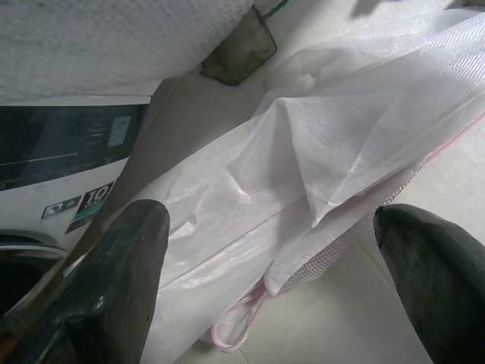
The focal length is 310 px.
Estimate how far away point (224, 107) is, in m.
0.452
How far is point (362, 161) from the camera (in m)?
0.242
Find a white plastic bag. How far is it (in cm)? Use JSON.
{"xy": [270, 187], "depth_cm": 31.2}
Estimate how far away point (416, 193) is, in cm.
34.3
